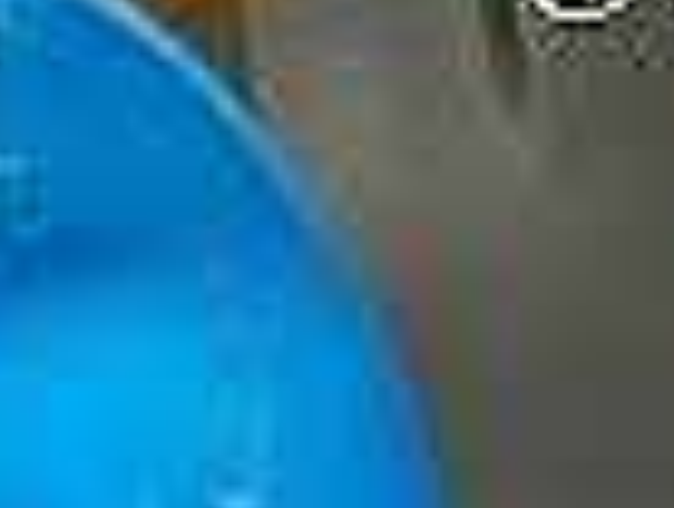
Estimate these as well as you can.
depth from camera for the spot at pixel (473, 170)
Roughly is fine.
Answer: about 44 centimeters
Is the spot at pixel (102, 307) less than 9 centimeters from the camera? Write 1 for yes and 0 for no.
Answer: 0
Need depth of the spot at pixel (385, 53) from the camera. Roughly is fine.
Answer: about 46 centimeters
Determine whether the spot at pixel (317, 385) is located at a distance greater than 30 centimeters from the camera. Write 1 for yes and 0 for no.
Answer: 0
How far does the spot at pixel (463, 268) lie from the point of view of this shot? Roughly is fine.
Answer: about 43 centimeters
What depth would a depth sensor at the camera report for the spot at pixel (561, 141)? Roughly is fine.
Answer: about 43 centimeters
How much distance separates the camera from the spot at pixel (385, 141)? Roughly is fine.
Answer: about 45 centimeters
